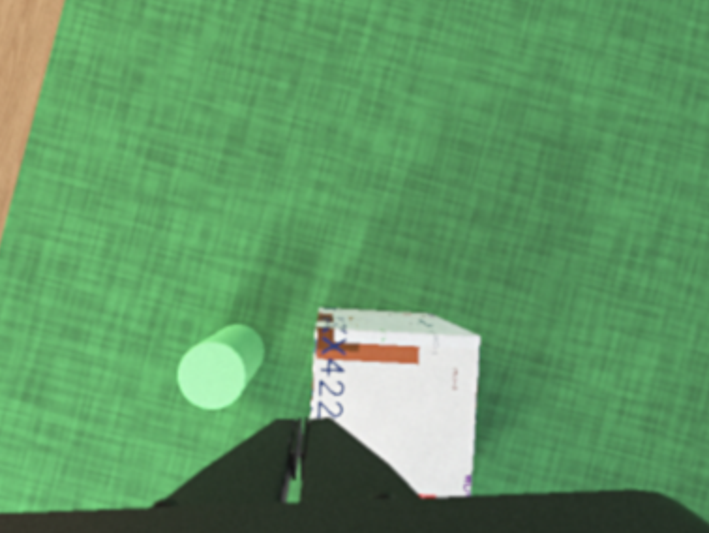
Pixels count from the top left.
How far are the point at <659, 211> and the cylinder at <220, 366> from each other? That's roughly 0.342 metres.
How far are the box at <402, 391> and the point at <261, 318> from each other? That's roughly 0.132 metres.
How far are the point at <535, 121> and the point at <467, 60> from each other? That's roughly 0.069 metres.
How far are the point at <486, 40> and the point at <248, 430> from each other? That's roughly 0.348 metres.
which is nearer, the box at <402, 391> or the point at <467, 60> Going with the box at <402, 391>.
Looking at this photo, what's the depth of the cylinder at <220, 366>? About 0.218 metres.
